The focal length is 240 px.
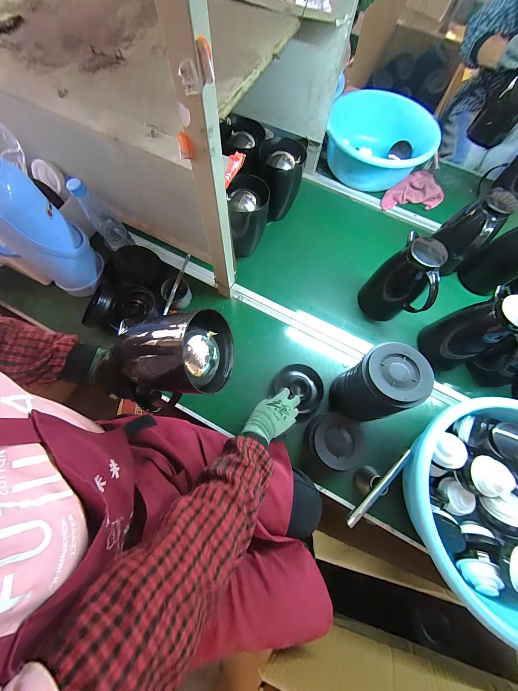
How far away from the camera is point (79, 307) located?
2.418 feet

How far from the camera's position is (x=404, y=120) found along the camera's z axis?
92.3 cm

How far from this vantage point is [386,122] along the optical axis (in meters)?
0.924

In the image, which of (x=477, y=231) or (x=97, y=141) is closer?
(x=97, y=141)

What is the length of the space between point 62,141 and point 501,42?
1404mm

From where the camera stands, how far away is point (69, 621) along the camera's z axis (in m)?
0.193

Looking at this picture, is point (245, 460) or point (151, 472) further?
point (151, 472)

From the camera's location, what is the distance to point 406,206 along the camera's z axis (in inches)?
33.81

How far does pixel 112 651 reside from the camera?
182mm

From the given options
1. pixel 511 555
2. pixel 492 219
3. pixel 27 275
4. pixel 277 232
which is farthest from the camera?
pixel 277 232

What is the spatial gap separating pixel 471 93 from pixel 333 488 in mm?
1534

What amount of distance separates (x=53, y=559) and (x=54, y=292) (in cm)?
75.2

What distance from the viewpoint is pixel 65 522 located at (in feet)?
0.675

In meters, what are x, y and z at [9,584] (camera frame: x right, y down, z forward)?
(-0.166, 0.160, 0.163)

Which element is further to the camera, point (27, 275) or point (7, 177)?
point (27, 275)

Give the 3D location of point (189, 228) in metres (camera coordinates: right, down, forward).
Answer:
(-0.165, -0.277, 0.581)

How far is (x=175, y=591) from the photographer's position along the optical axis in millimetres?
231

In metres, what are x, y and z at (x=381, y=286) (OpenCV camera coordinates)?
(0.324, -0.155, 0.645)

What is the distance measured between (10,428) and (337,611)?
81.7 cm

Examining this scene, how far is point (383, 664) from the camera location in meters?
0.428

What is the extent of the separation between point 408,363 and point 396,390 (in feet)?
0.197

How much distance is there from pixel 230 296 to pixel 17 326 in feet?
1.496

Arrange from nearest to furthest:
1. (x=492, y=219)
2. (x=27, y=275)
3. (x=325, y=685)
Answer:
1. (x=325, y=685)
2. (x=492, y=219)
3. (x=27, y=275)
